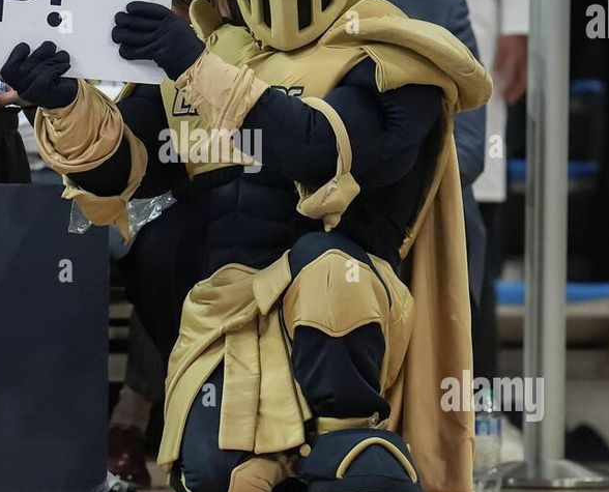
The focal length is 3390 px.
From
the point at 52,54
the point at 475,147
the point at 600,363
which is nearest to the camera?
the point at 52,54

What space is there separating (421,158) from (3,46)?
0.75 meters

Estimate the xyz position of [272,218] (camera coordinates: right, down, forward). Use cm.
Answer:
(-5, -5, 568)

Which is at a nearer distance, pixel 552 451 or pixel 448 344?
pixel 448 344

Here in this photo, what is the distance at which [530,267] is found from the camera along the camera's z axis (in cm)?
767

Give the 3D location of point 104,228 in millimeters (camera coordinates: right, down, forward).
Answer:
(-356, -31, 6016)

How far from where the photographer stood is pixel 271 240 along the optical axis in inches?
224

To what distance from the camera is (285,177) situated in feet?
18.6

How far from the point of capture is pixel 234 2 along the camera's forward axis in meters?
7.00

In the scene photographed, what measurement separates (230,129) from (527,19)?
12.7 ft

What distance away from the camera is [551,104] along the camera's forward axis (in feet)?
25.0

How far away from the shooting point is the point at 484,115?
25.4ft

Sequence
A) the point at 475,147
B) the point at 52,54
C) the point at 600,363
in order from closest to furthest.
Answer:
the point at 52,54 < the point at 475,147 < the point at 600,363

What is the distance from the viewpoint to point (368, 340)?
5.42m

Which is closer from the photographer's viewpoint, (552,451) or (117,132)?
(117,132)

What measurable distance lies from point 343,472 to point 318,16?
30.7 inches

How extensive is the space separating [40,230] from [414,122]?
2.83 feet

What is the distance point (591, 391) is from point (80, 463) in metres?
4.07

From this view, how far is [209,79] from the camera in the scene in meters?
5.29

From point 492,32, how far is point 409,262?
361 cm

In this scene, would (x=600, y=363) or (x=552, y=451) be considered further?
(x=600, y=363)

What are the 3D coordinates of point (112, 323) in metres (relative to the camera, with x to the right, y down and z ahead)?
(-0.47, 0.19, 8.24)

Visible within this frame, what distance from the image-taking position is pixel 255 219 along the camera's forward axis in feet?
18.7
